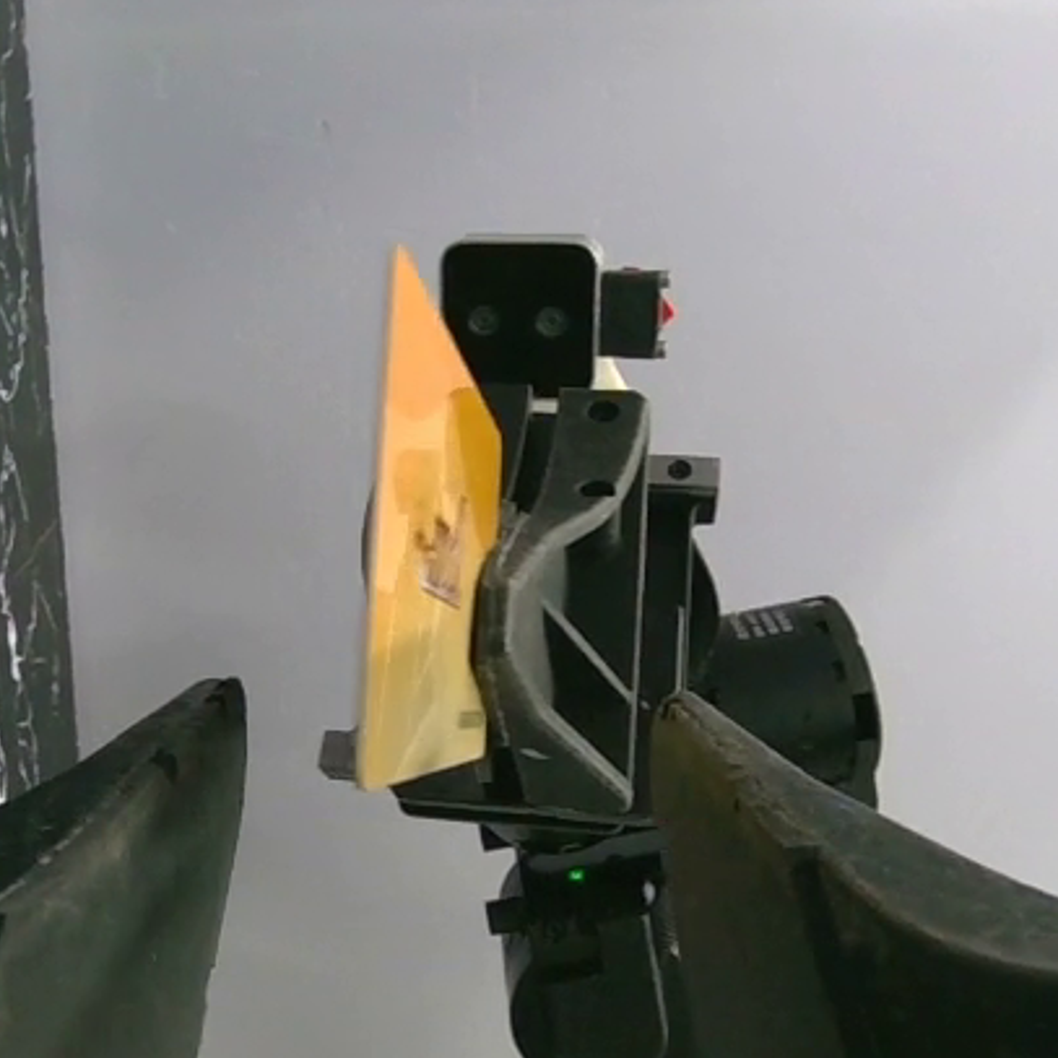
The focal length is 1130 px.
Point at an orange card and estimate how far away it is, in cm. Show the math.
Position in the image: (438, 464)
Endpoints: (418, 776), (445, 327)
Size in pixels = sqrt((445 - 418)**2 + (776 - 327)**2) = 450 px
Physical size ~ 5.6 cm
Depth = focal length * physical size / size in pixels = 1130 * 5.6 / 450 = 14.1 cm
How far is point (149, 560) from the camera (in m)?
0.634
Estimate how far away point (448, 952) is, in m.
0.669
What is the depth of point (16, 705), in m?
0.529
